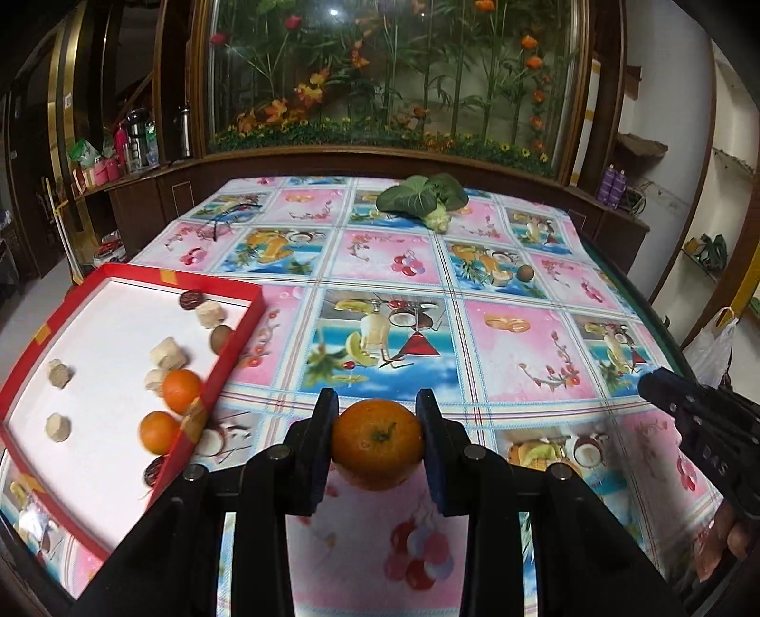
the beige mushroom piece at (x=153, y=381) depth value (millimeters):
167
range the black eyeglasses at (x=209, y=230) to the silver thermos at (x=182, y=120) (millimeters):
1293
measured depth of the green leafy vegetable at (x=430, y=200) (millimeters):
412
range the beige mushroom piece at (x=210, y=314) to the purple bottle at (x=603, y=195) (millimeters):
1648
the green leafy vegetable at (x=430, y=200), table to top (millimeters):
67
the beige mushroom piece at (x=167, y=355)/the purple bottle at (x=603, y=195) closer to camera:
beige mushroom piece
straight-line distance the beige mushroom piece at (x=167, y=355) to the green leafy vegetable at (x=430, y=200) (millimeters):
393
